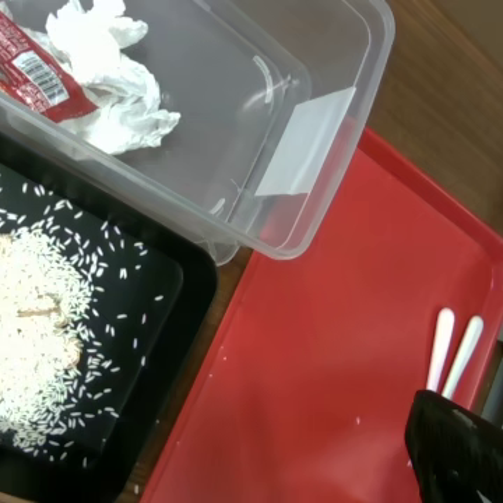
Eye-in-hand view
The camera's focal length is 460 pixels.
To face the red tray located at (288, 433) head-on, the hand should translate 0.083 m to the right and 0.235 m down.
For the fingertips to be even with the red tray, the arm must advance 0.207 m.
